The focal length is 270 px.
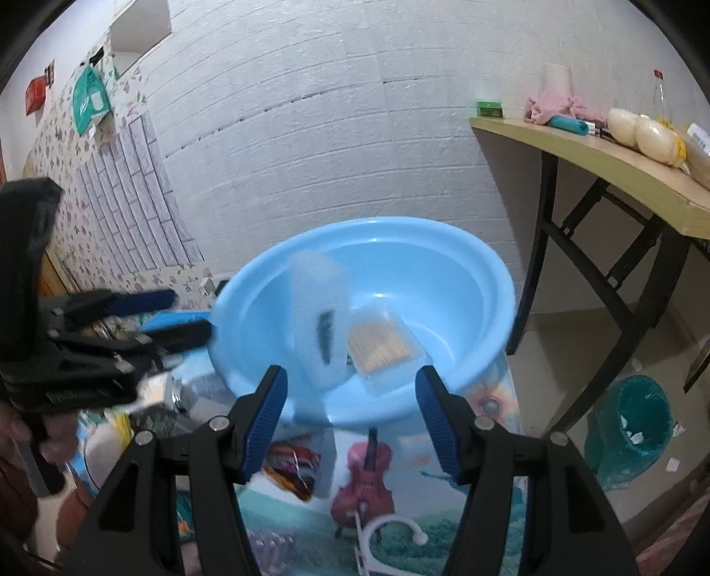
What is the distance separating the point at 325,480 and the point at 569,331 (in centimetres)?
107.5

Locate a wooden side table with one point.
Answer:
(613, 160)

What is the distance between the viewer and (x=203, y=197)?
0.709 m

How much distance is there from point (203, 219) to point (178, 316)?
0.485 metres

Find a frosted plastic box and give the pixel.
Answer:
(320,324)

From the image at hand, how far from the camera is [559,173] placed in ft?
1.647

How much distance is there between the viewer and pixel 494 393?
20.6 centimetres

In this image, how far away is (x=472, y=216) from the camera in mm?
659

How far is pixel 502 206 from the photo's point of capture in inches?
24.52

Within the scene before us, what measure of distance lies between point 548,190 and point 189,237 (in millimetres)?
1065

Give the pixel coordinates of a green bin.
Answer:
(630, 426)

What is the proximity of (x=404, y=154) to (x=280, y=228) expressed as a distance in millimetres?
402

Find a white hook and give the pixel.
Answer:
(420, 538)

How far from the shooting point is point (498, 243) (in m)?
0.693

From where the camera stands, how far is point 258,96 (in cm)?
51.5

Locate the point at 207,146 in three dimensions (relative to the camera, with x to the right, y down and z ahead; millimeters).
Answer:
(-411, -432, 603)

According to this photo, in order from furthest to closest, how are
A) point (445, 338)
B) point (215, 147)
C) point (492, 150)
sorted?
point (215, 147), point (492, 150), point (445, 338)

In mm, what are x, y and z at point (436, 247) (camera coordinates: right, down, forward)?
(89, -54, 274)

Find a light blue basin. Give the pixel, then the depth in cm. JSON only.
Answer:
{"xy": [377, 223], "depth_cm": 31.0}

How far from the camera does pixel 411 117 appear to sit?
20.63 inches

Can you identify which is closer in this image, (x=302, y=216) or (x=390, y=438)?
(x=390, y=438)

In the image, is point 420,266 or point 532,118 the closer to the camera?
point 420,266
